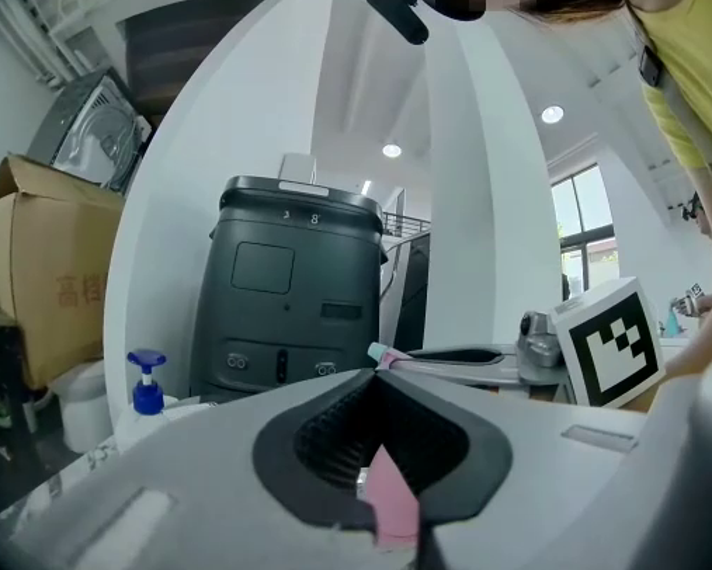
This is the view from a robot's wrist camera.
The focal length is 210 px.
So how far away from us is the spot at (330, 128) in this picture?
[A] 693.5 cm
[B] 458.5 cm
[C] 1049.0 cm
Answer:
B
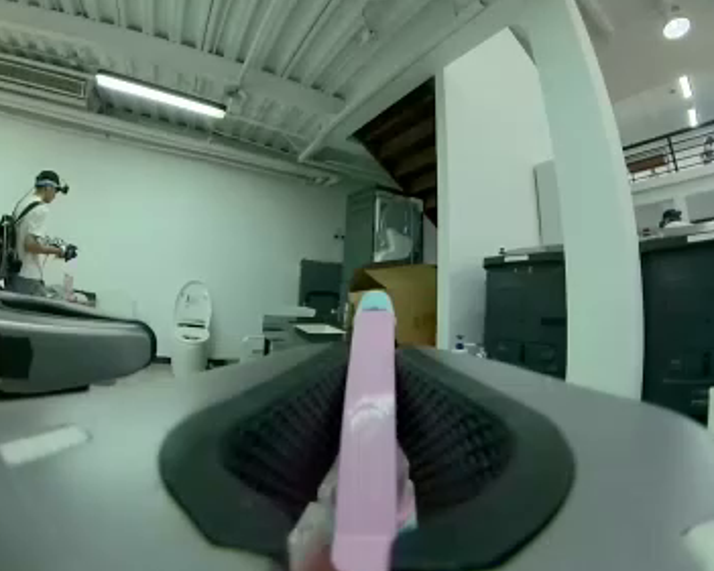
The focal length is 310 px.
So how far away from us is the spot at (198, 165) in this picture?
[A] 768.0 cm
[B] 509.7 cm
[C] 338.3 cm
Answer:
C
